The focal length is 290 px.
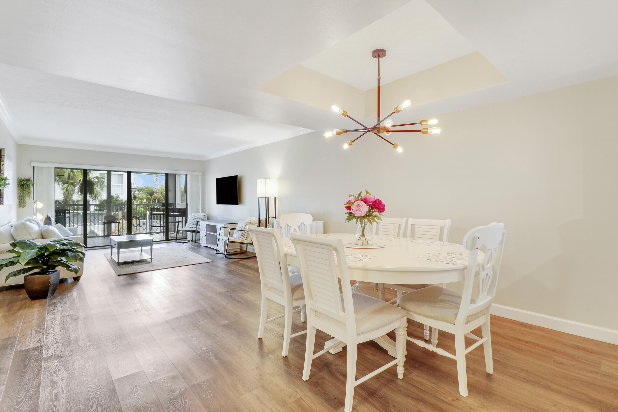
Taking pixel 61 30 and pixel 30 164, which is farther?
pixel 30 164

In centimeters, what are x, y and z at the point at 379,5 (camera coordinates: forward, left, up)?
(156, -38, 108)

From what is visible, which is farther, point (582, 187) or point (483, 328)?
point (582, 187)

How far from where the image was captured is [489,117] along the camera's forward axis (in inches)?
116

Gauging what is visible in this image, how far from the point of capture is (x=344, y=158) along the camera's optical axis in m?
4.38

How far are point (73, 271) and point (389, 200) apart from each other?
4.05 meters

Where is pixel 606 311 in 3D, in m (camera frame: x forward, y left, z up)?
(2.36, -2.43, -0.86)

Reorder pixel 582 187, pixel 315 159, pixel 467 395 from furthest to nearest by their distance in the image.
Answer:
pixel 315 159 > pixel 582 187 > pixel 467 395

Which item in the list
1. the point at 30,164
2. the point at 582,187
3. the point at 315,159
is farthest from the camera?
the point at 30,164

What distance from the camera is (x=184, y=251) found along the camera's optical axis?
249 inches

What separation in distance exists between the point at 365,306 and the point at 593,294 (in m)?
2.12

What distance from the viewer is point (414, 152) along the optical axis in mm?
3525

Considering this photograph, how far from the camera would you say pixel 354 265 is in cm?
168

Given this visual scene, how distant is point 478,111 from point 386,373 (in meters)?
2.68

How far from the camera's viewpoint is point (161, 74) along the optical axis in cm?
235

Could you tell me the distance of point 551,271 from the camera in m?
2.62

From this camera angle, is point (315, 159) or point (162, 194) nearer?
point (315, 159)

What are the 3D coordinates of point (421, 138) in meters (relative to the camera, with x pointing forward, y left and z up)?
(3.46, -1.35, 0.80)

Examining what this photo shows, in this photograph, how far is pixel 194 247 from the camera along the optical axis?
22.5 feet

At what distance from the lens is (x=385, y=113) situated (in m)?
3.46

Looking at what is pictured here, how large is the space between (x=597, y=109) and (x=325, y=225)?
333 cm

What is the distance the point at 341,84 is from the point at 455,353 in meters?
2.93

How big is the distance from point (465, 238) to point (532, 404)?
1.01 meters
